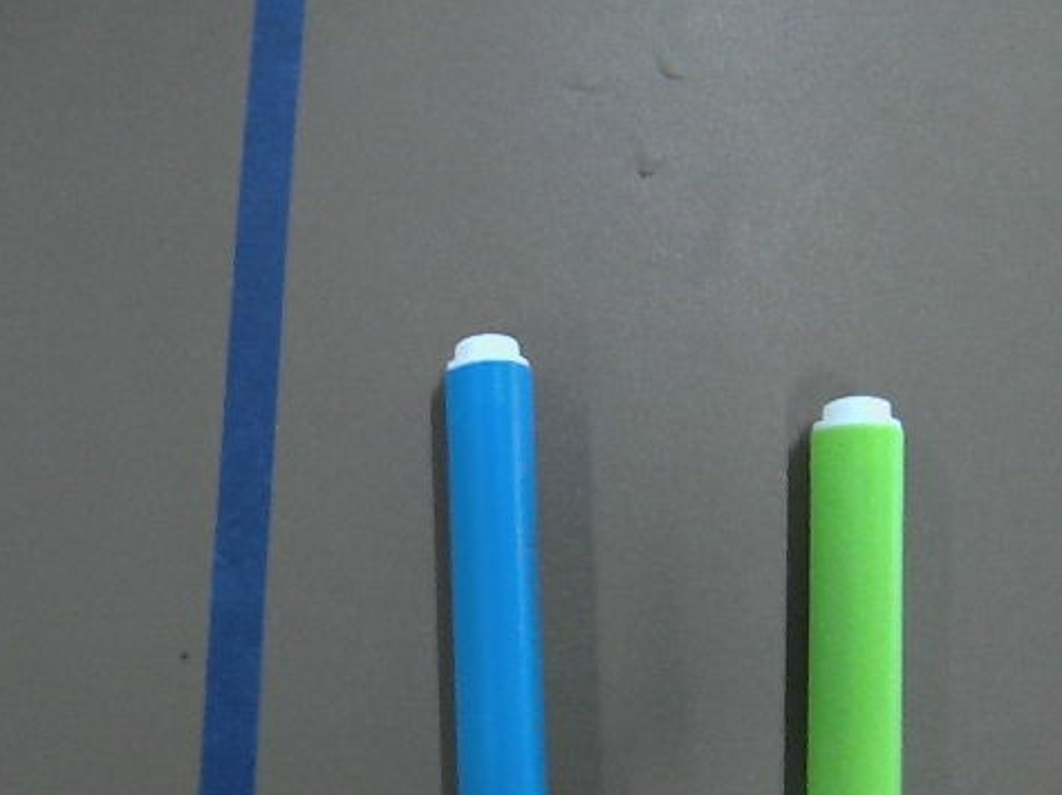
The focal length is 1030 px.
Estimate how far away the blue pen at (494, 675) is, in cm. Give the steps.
True size ≈ 1.5 cm
Edge pixels: (454, 677), (542, 674)
Size in the image = √((542 - 454)² + (677 - 674)²) = 88 px
Depth = focal length · true size / size in the image = 1030 · 1.5 / 88 = 17.6 cm
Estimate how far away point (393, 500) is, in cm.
19.5
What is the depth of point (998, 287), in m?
0.200
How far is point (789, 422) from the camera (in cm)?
19.6
